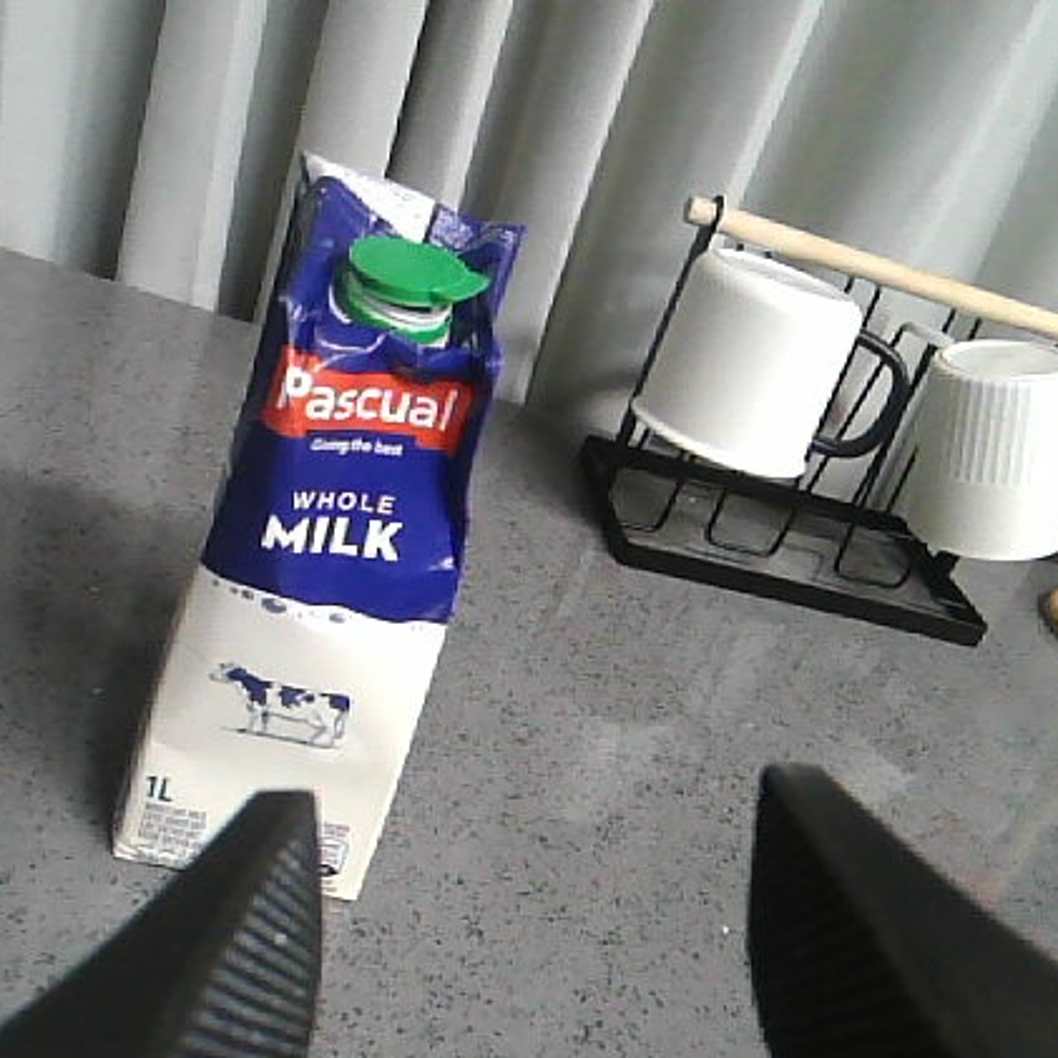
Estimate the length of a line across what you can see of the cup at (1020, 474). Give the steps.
Real size ~ 11.3 cm
Edges: (1010, 560), (1036, 345)
Apparent size = sqrt((1036 - 1010)**2 + (560 - 345)**2) = 217 px
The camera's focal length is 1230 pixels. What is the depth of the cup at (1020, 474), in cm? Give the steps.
Distance = focal length * real size / apparent size = 1230 * 11.3 / 217 = 64.1 cm
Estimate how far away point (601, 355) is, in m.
0.791
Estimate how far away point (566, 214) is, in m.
0.756
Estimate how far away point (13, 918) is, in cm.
33.5
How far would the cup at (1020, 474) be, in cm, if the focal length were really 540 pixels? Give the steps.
Distance = focal length * real size / apparent size = 540 * 11.3 / 217 = 28.1 cm
